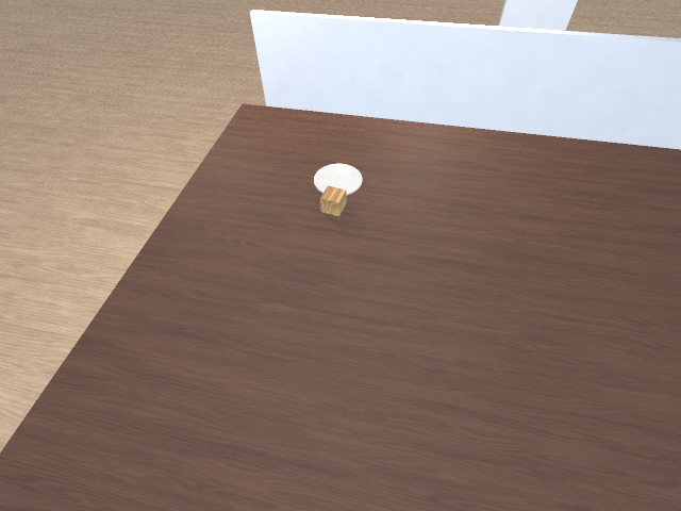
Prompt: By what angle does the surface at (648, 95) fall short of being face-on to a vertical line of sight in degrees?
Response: 90

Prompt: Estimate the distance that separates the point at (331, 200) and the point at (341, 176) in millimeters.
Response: 118

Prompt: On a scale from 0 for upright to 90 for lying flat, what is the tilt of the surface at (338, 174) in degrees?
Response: 90

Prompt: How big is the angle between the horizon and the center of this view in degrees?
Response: 51

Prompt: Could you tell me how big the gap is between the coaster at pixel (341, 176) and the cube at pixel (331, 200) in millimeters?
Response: 11

